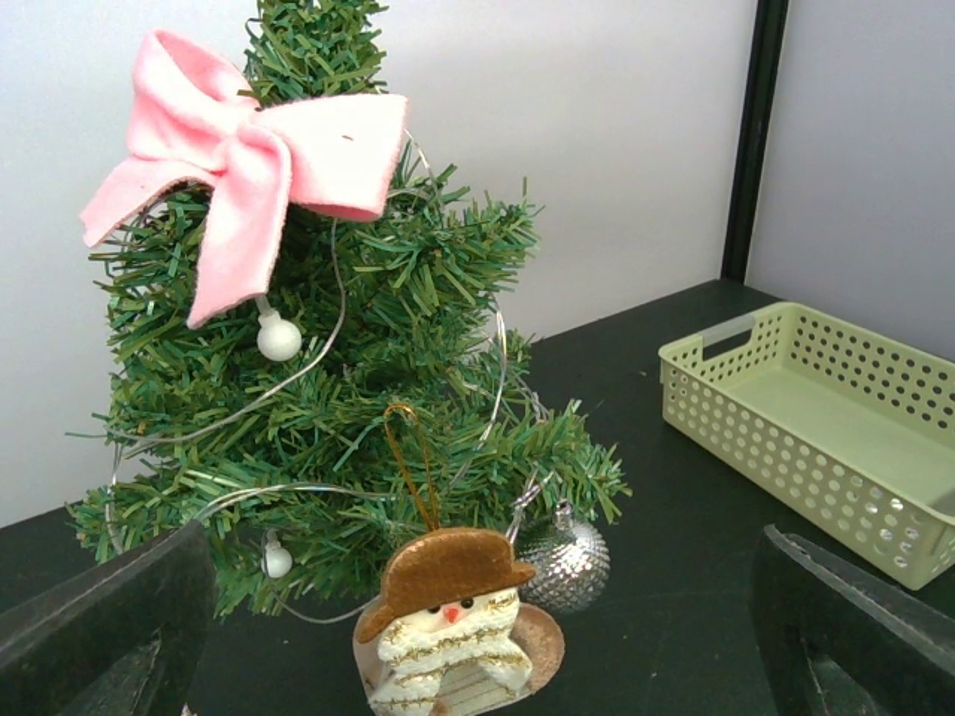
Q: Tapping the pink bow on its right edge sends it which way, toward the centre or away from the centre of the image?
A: Away from the centre.
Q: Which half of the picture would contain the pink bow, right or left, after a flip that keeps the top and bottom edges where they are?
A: Right.
